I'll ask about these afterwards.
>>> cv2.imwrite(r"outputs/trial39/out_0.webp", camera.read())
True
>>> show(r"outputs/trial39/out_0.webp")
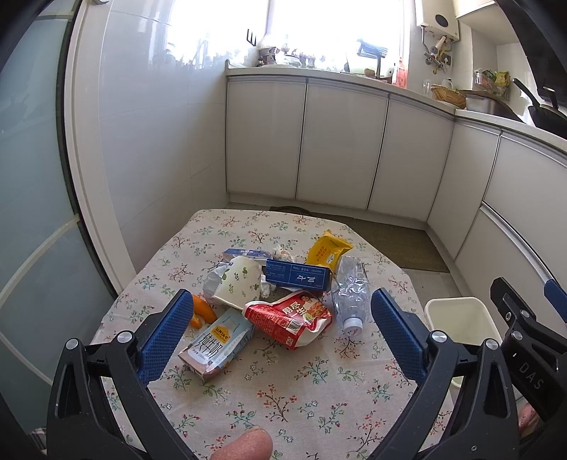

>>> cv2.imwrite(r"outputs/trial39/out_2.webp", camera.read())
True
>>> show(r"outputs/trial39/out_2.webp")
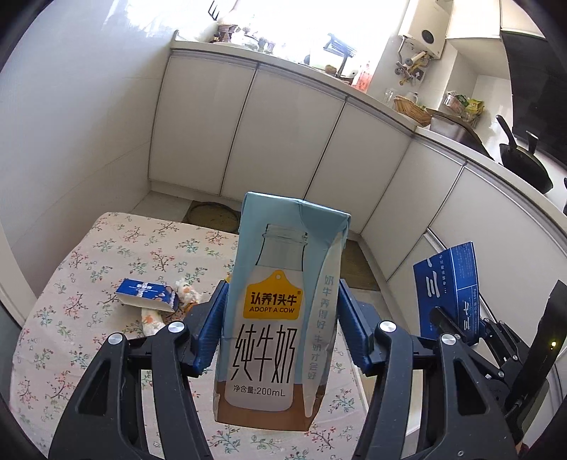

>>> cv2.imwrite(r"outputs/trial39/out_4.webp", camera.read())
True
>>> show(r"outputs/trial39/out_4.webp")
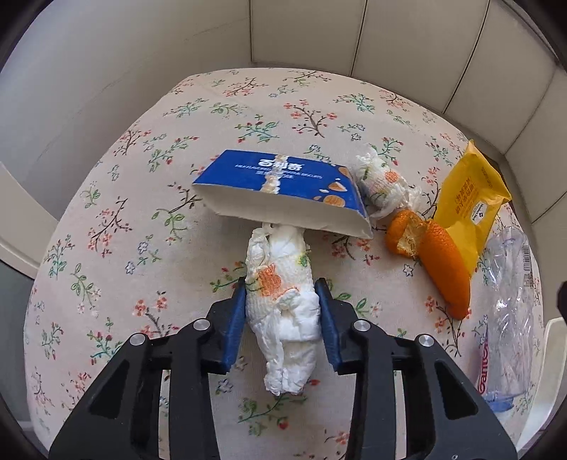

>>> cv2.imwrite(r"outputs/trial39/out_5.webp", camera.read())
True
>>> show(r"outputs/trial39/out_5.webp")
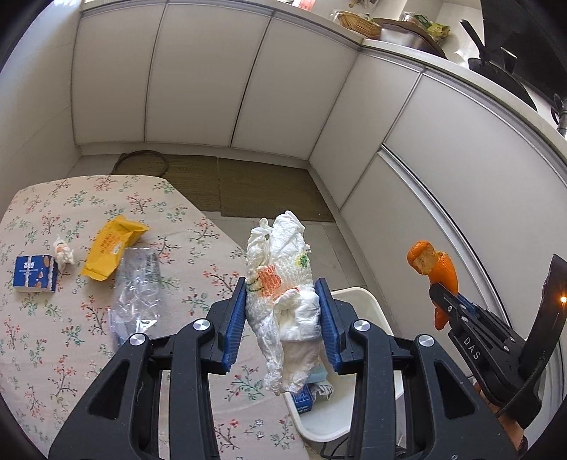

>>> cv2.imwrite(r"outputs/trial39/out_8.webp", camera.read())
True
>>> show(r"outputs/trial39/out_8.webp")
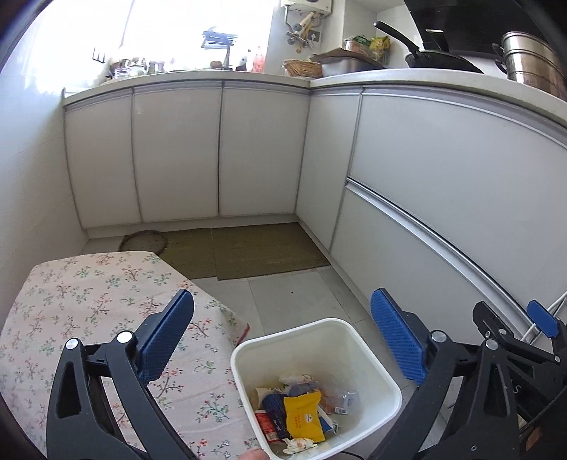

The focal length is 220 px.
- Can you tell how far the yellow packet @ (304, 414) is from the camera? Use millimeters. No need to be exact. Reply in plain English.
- Roughly 316 millimetres.
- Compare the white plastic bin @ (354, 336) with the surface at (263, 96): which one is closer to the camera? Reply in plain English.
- The white plastic bin @ (354, 336).
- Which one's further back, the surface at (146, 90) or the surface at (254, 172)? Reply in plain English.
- The surface at (254, 172) is the more distant one.
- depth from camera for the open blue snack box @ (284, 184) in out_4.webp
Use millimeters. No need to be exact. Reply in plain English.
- 112 millimetres.
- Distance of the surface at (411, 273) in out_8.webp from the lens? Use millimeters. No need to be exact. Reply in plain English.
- Roughly 480 millimetres.
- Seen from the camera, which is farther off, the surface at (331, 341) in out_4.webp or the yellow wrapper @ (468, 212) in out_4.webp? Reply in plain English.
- Farther: the yellow wrapper @ (468, 212) in out_4.webp
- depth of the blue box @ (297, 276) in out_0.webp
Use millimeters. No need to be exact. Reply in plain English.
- It's roughly 362 millimetres from the lens.
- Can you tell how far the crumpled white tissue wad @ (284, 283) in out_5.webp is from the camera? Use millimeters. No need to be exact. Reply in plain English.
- Close to 101 millimetres.
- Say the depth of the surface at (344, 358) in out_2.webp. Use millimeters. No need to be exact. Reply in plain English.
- It's roughly 357 millimetres from the lens.
